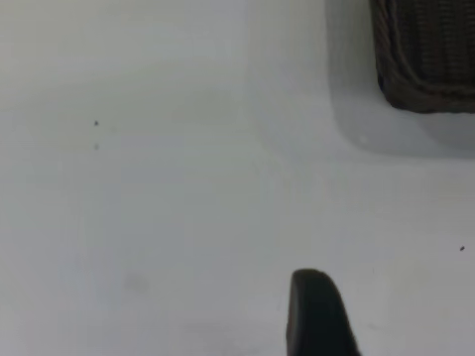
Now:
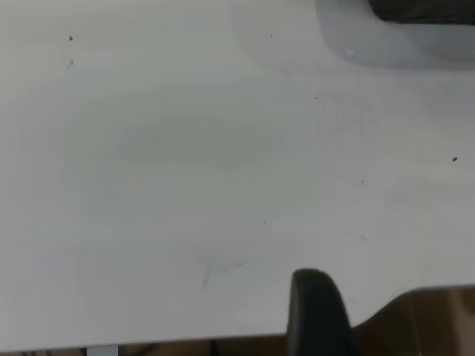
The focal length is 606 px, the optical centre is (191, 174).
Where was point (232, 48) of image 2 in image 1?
[249, 133]
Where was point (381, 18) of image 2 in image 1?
[394, 106]
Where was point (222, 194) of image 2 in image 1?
[237, 280]
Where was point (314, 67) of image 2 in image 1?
[328, 155]
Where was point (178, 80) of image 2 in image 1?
[197, 165]
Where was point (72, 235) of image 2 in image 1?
[95, 318]
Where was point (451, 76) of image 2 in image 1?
[461, 166]
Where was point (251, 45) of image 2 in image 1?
[267, 131]
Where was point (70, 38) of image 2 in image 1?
[100, 120]
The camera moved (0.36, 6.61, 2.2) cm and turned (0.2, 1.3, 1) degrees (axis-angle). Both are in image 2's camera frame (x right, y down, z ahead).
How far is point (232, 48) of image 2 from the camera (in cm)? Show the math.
In image 1: (249, 133)
Lens distortion: small
Corrected for the turn = (249, 133) rotated by (-0.2, -1.3, -1) degrees = (234, 134)
Disparity in y = 134 - 48 = 86 px
Pixels from centre = 134 - 174 = -40 px
Depth = (focal length × move down - pixels from centre × move ahead) / disparity = (606 × 6.61 - (-40) × 2.2) / 86 = (4005.66 - (-88)) / 86 = 4093.66 / 86 = 47.6 cm
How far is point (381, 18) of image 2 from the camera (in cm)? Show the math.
In image 1: (394, 106)
Lens distortion: small
Corrected for the turn = (394, 106) rotated by (-0.2, -1.3, -1) degrees = (378, 105)
Disparity in y = 105 - 18 = 87 px
Pixels from centre = 105 - 174 = -69 px
Depth = (focal length × move down - pixels from centre × move ahead) / disparity = (606 × 6.61 - (-69) × 2.2) / 87 = (4005.66 - (-151.8)) / 87 = 4157.46 / 87 = 47.8 cm
